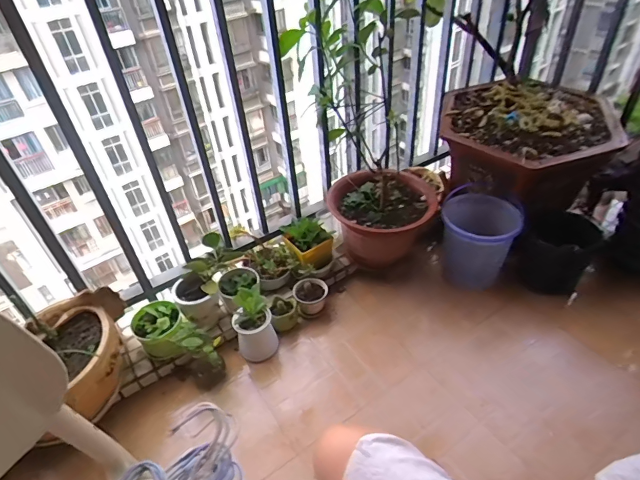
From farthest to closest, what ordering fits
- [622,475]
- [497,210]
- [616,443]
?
1. [497,210]
2. [616,443]
3. [622,475]

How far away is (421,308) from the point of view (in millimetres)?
1178

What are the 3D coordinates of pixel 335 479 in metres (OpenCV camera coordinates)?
(0.021, 0.329, 0.557)

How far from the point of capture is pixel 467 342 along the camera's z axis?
1.11 metres

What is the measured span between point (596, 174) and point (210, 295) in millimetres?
1157

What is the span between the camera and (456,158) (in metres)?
1.20

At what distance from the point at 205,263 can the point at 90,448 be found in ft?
2.03

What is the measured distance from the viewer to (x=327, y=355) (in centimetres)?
111.0

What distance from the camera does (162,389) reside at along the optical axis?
1059 millimetres

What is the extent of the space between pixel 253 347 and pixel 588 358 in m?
0.83

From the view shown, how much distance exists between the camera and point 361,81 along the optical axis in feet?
3.62

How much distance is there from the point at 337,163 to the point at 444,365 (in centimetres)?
63.9

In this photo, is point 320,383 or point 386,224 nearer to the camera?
point 320,383

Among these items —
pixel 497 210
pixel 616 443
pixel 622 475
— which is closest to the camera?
pixel 622 475

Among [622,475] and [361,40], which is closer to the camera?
[622,475]

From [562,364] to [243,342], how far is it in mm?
794

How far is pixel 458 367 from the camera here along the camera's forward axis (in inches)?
41.26

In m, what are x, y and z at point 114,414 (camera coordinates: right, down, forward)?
(-0.513, 0.436, 1.011)

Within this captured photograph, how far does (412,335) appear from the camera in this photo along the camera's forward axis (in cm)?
111.7

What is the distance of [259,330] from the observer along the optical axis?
1.05 meters

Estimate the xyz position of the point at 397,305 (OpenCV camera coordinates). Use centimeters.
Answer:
(22.6, 19.2, 118.4)

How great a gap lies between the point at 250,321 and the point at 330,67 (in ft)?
2.23
